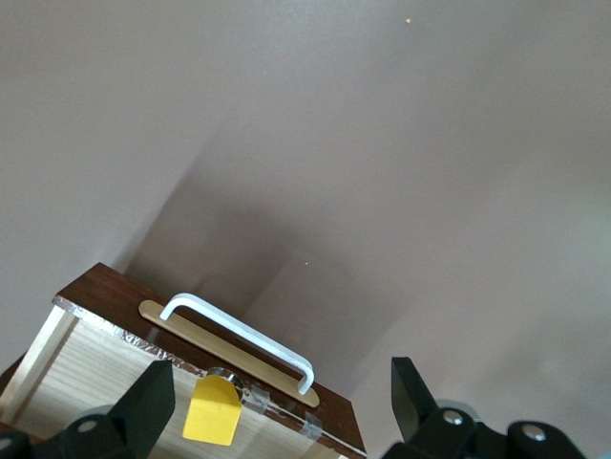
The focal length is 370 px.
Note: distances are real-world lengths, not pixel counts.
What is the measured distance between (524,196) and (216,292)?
16.96 inches

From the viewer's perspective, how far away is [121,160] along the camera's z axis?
44.2 cm

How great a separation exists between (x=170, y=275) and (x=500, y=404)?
552 millimetres

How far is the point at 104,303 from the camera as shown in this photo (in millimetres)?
321

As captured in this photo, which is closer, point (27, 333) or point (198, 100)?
point (198, 100)

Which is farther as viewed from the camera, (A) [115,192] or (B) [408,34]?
(A) [115,192]

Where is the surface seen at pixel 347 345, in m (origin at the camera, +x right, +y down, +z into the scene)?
(0.057, 0.168, 0.542)

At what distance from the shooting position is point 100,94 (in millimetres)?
418

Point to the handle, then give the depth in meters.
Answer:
(243, 331), 0.356 meters

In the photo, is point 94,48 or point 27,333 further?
point 27,333

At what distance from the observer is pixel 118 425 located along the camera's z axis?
11.1cm

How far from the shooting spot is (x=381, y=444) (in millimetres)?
605

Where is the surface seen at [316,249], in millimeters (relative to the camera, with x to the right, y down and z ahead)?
(11, 24, 492)

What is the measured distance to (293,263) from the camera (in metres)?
0.496

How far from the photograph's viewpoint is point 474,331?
0.546 meters

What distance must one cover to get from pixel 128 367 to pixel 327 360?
276mm

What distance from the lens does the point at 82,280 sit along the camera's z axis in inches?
12.91

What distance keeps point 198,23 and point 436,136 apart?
30.5cm

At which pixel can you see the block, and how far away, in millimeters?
(213, 411), 357 millimeters
